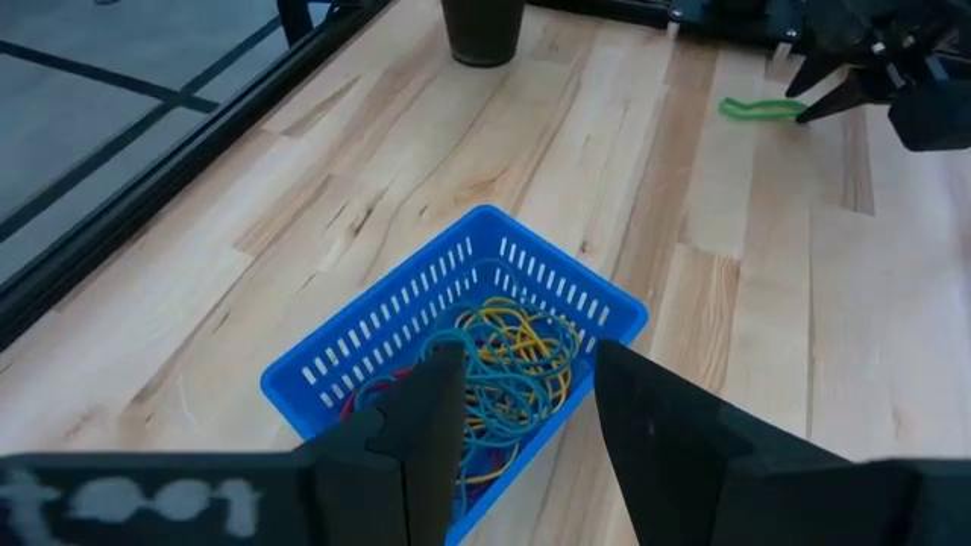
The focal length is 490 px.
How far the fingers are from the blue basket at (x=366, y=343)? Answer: Something like 169 mm.
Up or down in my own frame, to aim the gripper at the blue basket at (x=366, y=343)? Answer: It's down in the gripper's frame.
